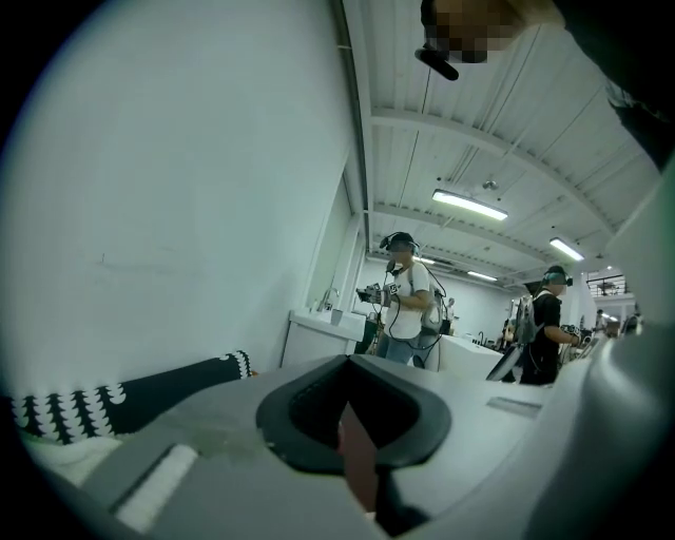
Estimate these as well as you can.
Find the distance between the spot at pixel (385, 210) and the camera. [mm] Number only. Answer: 2869
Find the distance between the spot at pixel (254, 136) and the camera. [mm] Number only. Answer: 422
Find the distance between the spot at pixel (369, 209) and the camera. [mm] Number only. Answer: 2833
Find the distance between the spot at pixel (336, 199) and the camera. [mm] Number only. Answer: 1911
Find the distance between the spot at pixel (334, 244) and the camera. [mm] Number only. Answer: 2292
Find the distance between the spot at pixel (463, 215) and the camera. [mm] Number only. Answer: 2356
